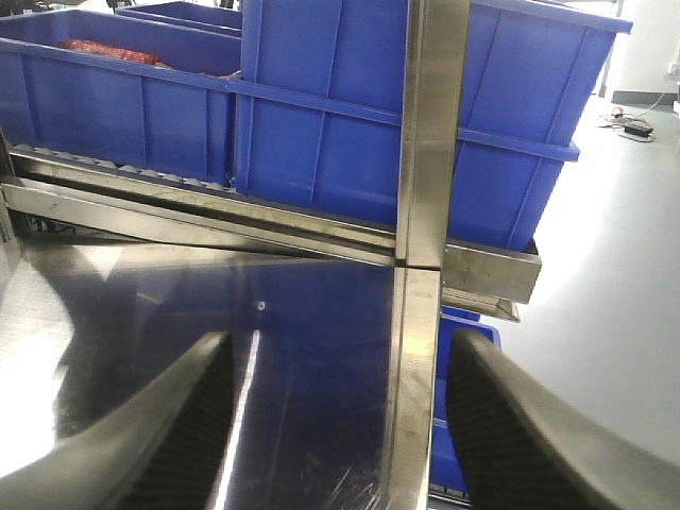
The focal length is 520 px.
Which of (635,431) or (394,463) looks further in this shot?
(635,431)

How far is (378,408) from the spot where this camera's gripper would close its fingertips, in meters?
0.371

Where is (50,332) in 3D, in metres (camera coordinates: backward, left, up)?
(-0.560, 0.308, -0.101)

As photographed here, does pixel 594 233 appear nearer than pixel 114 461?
No

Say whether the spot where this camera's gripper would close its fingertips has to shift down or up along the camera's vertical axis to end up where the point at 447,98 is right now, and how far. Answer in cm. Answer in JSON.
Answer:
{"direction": "up", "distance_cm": 18.6}

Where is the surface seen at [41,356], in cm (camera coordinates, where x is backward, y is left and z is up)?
(-52.5, 29.8, -11.9)

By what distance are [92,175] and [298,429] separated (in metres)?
0.531

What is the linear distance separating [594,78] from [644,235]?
2152 mm

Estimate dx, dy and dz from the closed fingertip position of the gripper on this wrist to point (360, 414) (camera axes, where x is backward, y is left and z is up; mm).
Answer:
(-342, -17, -126)

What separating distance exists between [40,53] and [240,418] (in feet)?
2.104

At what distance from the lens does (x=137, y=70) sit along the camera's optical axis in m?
0.756

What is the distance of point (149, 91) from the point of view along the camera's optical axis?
785mm

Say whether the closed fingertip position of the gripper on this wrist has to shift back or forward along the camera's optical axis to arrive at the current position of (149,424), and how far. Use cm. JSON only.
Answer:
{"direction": "back", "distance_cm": 4.2}

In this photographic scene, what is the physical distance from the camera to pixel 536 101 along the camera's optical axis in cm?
66.3

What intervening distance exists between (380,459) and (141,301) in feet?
1.126

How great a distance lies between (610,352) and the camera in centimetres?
175.6

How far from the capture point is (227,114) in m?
0.787

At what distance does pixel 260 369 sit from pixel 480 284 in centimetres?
36.3

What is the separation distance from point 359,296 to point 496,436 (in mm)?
542

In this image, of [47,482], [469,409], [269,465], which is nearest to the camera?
[47,482]

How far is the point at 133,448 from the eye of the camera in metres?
0.071

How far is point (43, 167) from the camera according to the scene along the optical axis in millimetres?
791

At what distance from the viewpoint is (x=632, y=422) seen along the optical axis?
4.896 feet

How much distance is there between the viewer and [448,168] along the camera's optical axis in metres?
0.622

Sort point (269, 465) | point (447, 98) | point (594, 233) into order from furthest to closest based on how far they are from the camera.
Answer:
1. point (594, 233)
2. point (447, 98)
3. point (269, 465)

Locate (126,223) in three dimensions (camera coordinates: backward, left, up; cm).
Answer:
(-75.0, 30.5, 1.9)

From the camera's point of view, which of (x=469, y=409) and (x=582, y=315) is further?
(x=582, y=315)
